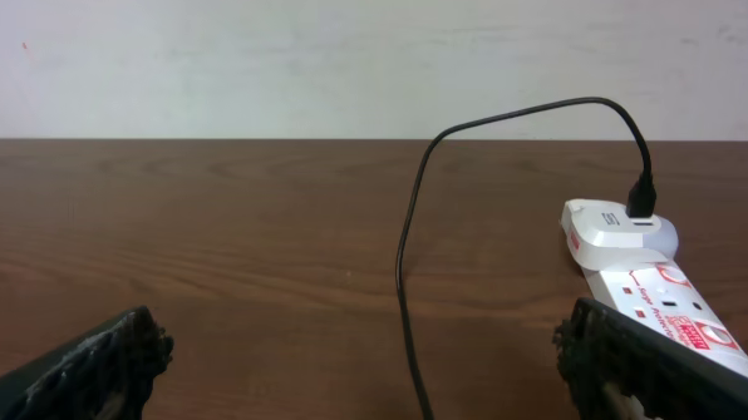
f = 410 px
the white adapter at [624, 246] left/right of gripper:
right
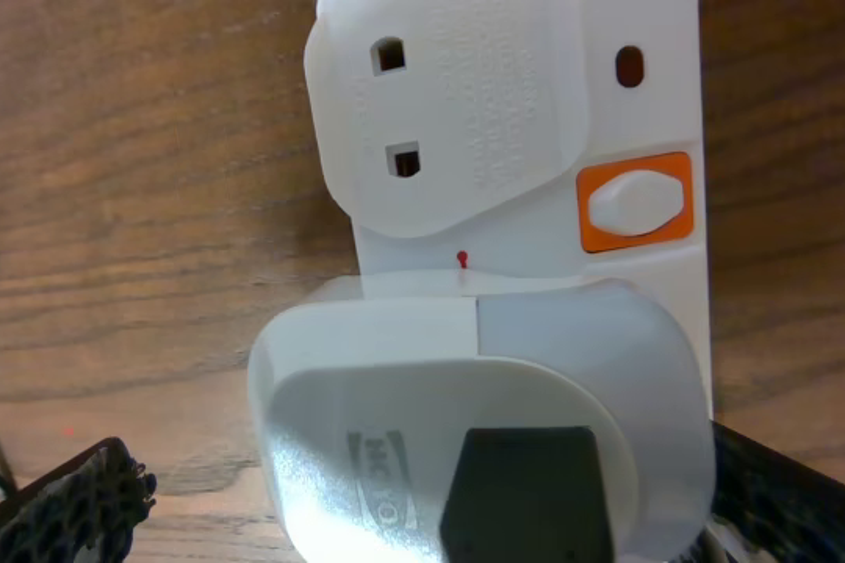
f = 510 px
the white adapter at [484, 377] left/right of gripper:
right
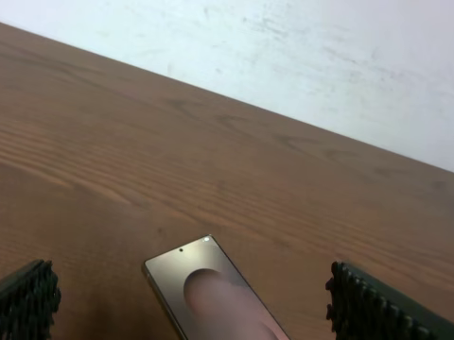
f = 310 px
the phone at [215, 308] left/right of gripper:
right
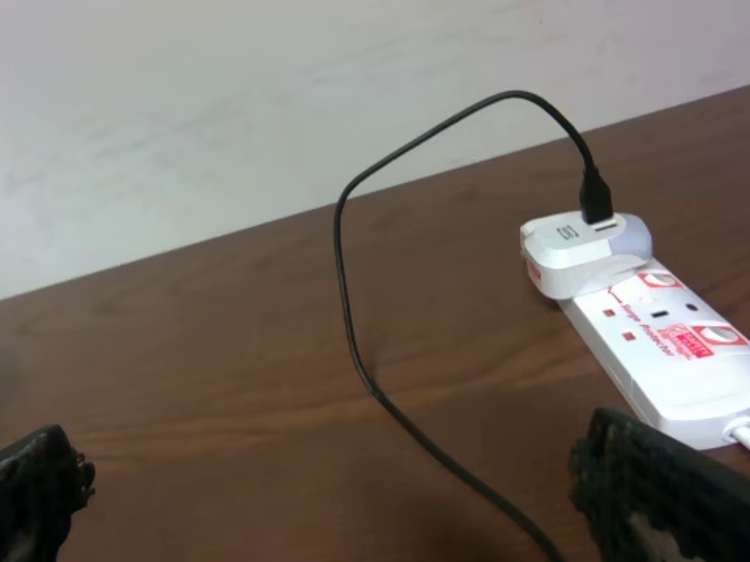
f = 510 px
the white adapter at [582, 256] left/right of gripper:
right
